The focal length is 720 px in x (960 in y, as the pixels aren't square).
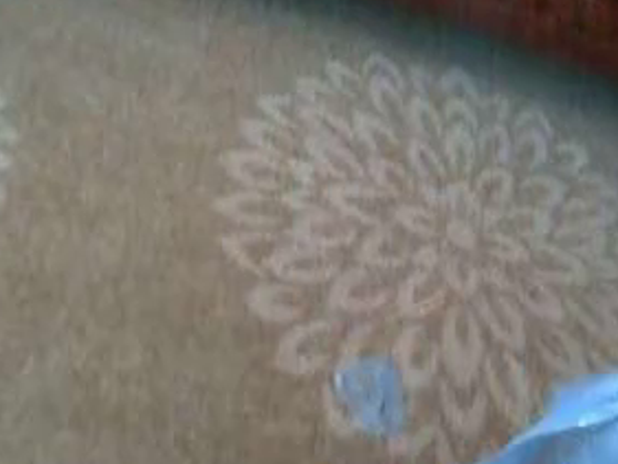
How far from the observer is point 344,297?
58.9 cm

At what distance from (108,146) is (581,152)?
0.500m

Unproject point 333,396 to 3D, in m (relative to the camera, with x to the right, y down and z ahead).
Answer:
(0.019, 0.092, 0.526)

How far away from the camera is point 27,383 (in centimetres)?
48.3

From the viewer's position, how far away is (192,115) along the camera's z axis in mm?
694

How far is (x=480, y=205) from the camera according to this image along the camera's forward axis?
0.699 meters

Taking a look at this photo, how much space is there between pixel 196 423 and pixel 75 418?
0.256 ft

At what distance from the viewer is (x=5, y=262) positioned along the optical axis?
542 millimetres

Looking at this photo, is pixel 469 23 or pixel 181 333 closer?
pixel 181 333

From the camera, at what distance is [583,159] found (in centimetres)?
78.6

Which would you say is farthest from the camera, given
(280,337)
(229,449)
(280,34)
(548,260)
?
(280,34)

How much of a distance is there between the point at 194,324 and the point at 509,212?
33.2 cm

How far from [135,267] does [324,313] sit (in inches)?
5.86

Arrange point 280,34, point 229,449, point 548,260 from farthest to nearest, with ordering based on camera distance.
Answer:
point 280,34, point 548,260, point 229,449

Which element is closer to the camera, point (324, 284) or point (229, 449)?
point (229, 449)

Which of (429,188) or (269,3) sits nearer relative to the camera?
(429,188)

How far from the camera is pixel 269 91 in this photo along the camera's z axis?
74.2 cm

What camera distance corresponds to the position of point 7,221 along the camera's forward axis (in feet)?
1.865

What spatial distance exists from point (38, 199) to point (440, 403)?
340 mm

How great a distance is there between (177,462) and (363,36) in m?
0.490

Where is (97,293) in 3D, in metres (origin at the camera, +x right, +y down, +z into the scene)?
(-0.155, 0.035, 0.542)

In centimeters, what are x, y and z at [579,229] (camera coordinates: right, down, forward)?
(27.3, -0.2, 70.8)

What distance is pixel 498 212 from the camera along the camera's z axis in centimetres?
69.8
